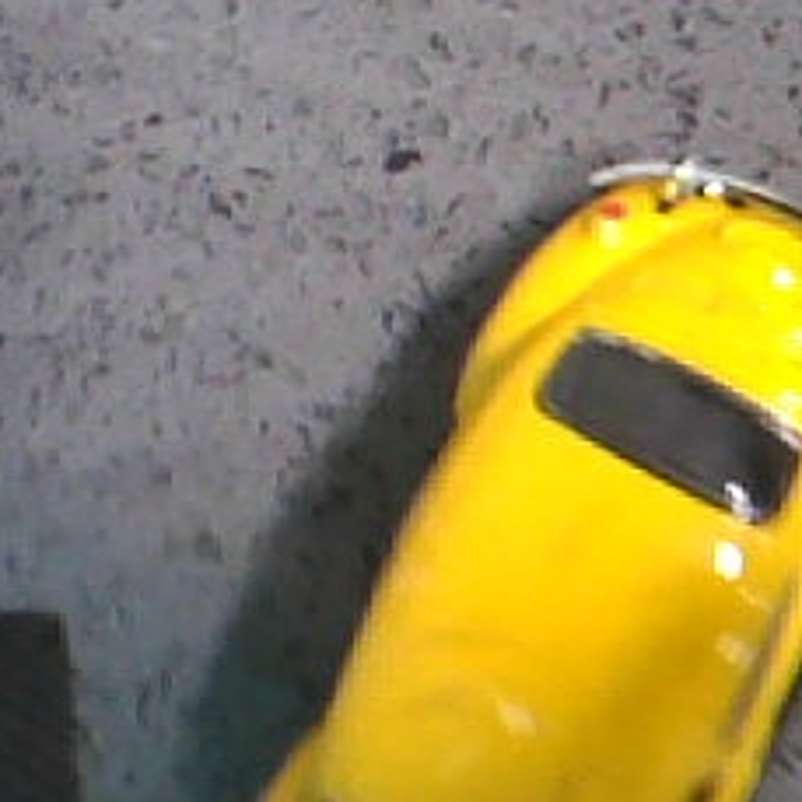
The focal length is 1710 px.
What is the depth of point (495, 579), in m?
0.160
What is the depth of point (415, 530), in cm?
16.7
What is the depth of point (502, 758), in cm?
15.8
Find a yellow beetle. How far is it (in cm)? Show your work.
Position in the image: (667, 488)
Opposite edges: (379, 581), (760, 766)
Span in the image = sqrt((760 - 379)^2 + (766 - 581)^2) = 424 px
Actual span ≈ 4.3 cm
Depth = focal length * actual span / span in the image = 1710 * 4.3 / 424 = 17.3 cm
